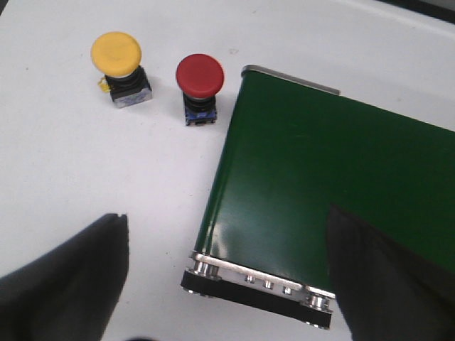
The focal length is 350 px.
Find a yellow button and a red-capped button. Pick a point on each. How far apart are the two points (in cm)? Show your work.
Yellow button: at (116, 51), depth ≈ 27.4 cm
Red-capped button: at (200, 74), depth ≈ 27.6 cm
Difference across the image ≈ 6.8 cm
Depth difference = 27.6 - 27.4 = 0.2 cm
Total distance = √(difference across the image² + depth difference²) = √(6.8² + 0.2²) = 6.8 cm
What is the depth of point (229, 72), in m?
0.360
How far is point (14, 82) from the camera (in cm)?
33.5
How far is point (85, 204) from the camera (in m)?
0.313
